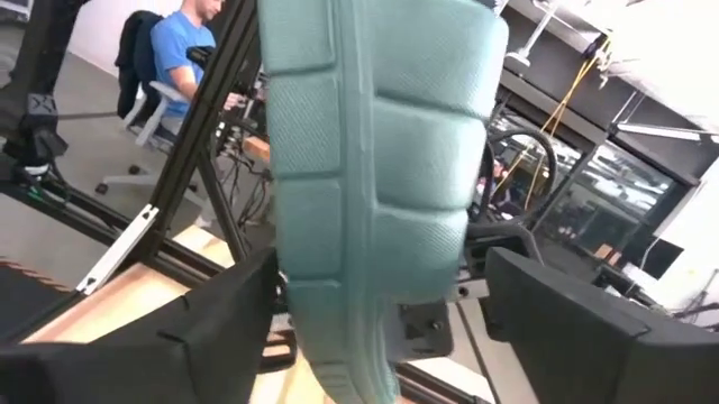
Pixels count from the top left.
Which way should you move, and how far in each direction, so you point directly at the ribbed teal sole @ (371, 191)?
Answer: left 0.7 cm, up 2.6 cm
